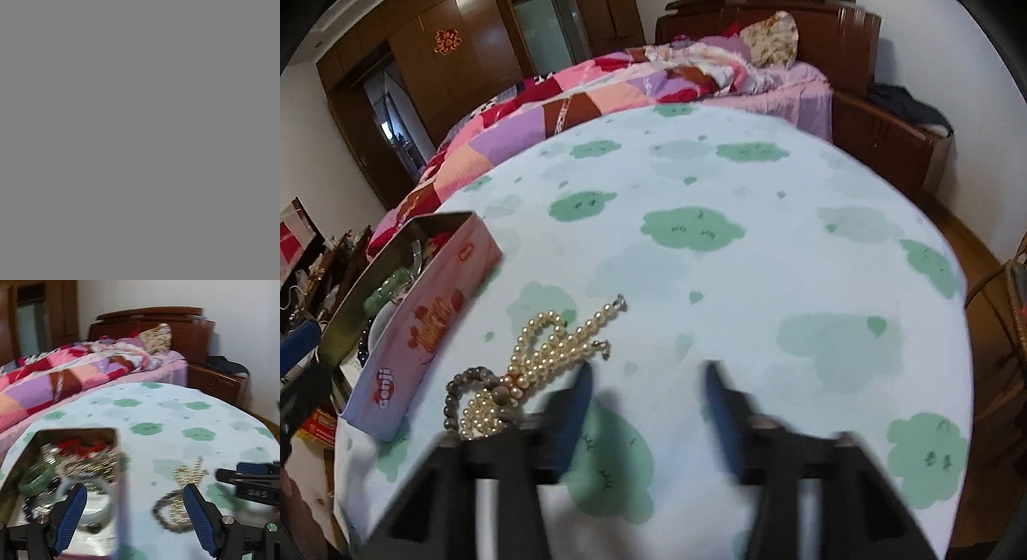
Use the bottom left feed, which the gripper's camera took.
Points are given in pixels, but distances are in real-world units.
The distance separating point (x=51, y=389) and point (x=149, y=416) is roughly 63.7 cm.
The distance separating point (x=174, y=349) and point (x=161, y=462) is roughly 162.0 cm.
The distance separating point (x=221, y=445) and point (x=71, y=395) is roughly 79.7 cm.
The difference in camera distance, point (x=71, y=395) minus point (x=149, y=416), is 47.9 cm.
